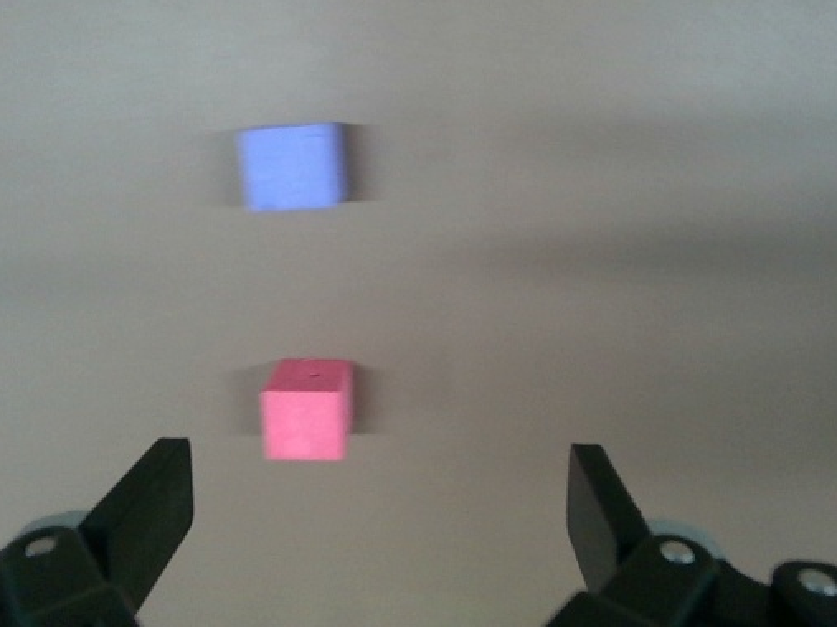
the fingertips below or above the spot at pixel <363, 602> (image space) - above
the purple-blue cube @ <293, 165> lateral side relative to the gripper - left
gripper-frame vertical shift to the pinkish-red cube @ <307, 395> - down by 87 millimetres
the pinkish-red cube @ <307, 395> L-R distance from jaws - left by 78 millimetres
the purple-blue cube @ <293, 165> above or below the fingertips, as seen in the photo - above
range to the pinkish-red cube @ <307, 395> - 492 millimetres
